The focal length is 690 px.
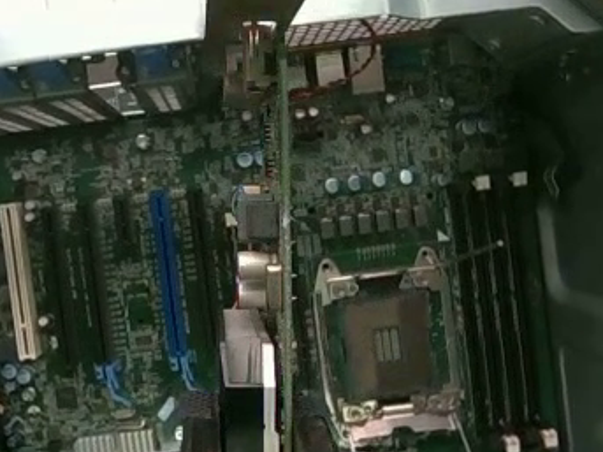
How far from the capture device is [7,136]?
365mm

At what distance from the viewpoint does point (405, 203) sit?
0.392 meters

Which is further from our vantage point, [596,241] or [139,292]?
[139,292]

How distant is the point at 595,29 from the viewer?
264mm

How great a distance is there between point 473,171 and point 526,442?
5.87 inches

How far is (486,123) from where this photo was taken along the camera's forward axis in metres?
0.395

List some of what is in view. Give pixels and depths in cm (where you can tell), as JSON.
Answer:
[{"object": "CPU socket", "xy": [380, 335], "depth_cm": 39.3}, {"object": "gpu", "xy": [271, 301]}]

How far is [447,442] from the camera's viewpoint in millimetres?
400

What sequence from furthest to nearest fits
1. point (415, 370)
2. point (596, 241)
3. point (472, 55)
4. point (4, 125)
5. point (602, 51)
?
point (415, 370)
point (472, 55)
point (596, 241)
point (4, 125)
point (602, 51)

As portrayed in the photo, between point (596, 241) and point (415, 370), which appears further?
point (415, 370)

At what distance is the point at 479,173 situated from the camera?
0.395 metres

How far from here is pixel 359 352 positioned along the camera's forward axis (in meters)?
0.391

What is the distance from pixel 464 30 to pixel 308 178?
0.110 metres

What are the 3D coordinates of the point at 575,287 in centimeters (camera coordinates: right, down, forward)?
(14.1, 3.2, 37.9)

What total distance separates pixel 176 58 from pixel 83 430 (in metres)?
0.220

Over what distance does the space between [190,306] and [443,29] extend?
196mm

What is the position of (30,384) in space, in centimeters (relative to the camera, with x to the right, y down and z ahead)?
(-14.9, 8.8, 37.0)

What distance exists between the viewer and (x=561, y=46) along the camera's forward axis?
0.994 feet
